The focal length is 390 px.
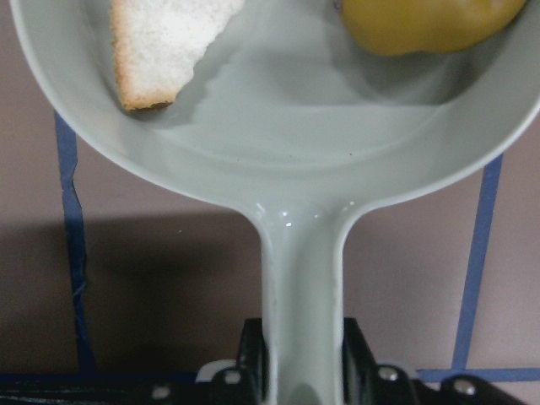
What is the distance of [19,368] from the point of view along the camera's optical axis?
0.798 ft

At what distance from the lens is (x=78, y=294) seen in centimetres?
23.4

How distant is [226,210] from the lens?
0.23 m

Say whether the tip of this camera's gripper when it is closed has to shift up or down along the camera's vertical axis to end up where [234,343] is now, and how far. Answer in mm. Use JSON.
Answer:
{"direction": "down", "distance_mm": 31}

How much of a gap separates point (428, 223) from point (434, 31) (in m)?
0.12

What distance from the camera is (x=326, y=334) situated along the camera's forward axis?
133 millimetres

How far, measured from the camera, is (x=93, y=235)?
0.23m

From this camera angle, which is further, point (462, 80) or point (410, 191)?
point (462, 80)

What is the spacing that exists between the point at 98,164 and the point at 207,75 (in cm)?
8.3

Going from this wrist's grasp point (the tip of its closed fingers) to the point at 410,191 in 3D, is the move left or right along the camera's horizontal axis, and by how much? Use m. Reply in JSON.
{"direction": "right", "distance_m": 0.039}

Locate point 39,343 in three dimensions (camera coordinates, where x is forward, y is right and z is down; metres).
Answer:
(0.240, -0.143, 0.087)

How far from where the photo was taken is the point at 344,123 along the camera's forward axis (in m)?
0.19

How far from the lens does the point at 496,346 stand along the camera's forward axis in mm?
254

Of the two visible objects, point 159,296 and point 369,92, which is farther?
point 159,296

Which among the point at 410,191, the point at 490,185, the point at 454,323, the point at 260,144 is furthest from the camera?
the point at 454,323

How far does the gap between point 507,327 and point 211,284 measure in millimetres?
191

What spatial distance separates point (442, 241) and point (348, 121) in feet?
0.33

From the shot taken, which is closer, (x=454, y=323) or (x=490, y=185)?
(x=490, y=185)

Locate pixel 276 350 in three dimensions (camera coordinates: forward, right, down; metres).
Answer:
(0.133, 0.002, 0.050)

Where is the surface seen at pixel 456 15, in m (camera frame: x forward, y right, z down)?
(0.145, 0.069, -0.070)

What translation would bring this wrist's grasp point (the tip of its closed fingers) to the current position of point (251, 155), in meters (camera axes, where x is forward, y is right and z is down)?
(0.026, -0.021, -0.080)

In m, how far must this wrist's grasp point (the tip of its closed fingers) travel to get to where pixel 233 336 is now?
0.10

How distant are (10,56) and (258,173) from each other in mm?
146

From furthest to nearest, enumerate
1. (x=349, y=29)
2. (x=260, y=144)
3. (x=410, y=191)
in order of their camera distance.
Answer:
(x=260, y=144) > (x=349, y=29) > (x=410, y=191)

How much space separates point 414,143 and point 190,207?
12.4 cm

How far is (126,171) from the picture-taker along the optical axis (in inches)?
8.60

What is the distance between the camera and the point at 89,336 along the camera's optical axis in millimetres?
240
